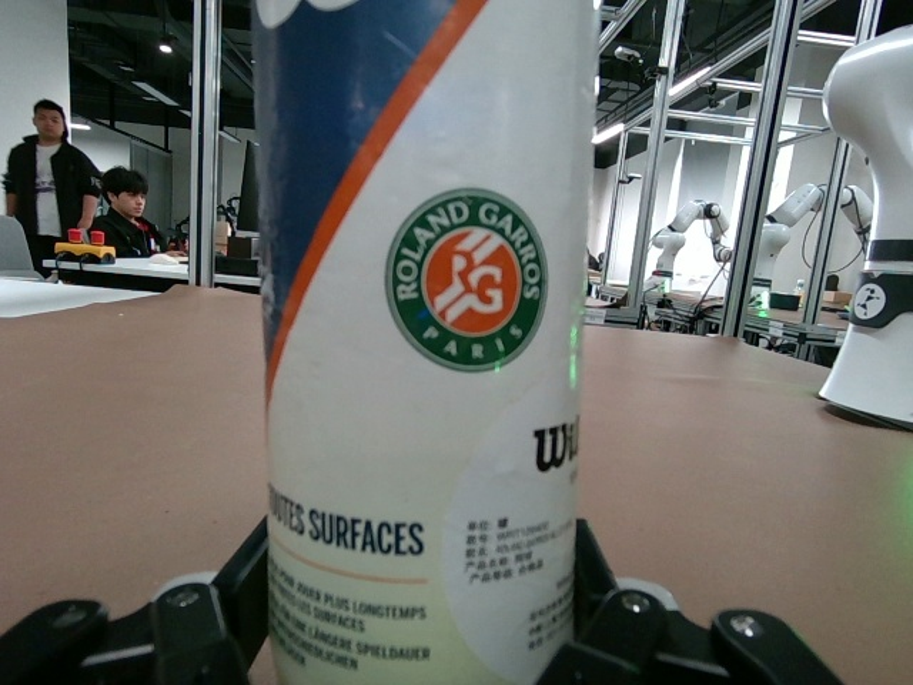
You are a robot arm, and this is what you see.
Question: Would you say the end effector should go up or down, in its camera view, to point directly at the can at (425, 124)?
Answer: up

